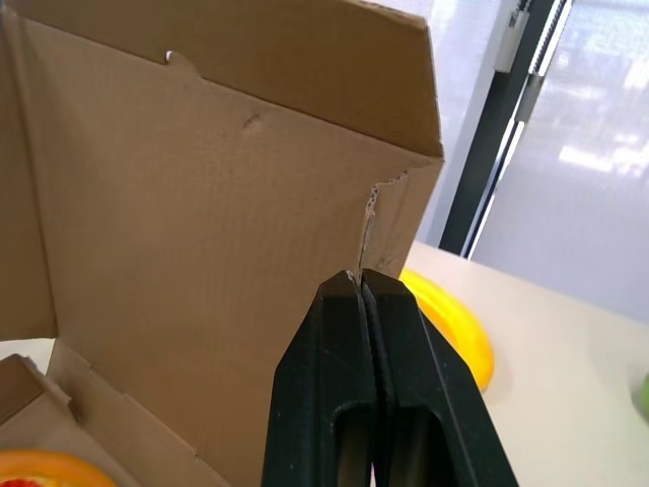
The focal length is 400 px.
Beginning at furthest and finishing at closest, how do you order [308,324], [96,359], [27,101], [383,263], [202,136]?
[96,359] > [27,101] > [202,136] > [383,263] > [308,324]

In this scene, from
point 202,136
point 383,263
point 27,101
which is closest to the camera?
point 383,263

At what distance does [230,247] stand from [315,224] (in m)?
0.04

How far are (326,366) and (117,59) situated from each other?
14.2 centimetres

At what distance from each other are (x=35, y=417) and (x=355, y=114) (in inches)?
11.25

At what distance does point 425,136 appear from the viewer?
101mm

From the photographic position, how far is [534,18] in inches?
22.00

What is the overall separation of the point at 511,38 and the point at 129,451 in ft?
2.19

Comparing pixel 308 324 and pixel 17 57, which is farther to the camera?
pixel 17 57

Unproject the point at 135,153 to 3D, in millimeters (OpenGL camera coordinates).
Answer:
(-76, 36, -156)

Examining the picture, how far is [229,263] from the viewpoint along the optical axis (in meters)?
0.15

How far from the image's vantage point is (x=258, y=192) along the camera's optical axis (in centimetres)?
13.6

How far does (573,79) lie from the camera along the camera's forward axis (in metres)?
0.59

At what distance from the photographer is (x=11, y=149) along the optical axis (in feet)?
0.59

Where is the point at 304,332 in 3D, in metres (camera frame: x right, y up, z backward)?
(-0.004, -0.016, -0.073)

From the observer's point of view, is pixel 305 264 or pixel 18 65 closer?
pixel 305 264

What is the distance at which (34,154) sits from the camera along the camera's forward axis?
18.5 centimetres

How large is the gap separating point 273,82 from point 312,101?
0.01 metres

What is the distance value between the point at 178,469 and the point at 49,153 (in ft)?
0.58

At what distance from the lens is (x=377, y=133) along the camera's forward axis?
10.7 centimetres

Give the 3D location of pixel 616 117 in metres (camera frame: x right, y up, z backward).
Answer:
(0.436, 0.192, -0.590)

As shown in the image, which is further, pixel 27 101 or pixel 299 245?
pixel 27 101

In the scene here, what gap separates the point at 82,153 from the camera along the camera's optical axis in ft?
0.56
